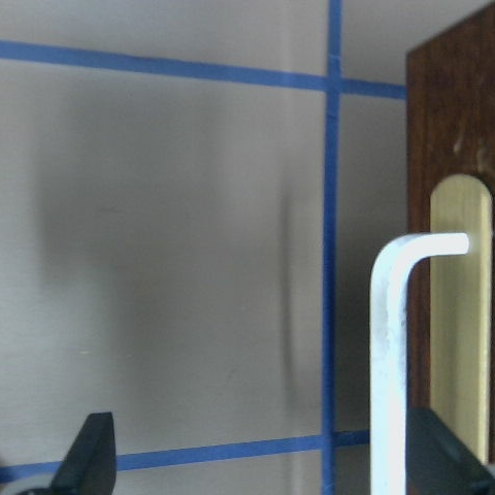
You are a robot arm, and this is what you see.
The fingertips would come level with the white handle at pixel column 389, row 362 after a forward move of 2.9 centimeters.
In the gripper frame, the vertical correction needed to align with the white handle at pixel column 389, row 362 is 1.0 centimeters up.
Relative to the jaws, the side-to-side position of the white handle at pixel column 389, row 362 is 5.4 centimeters right.
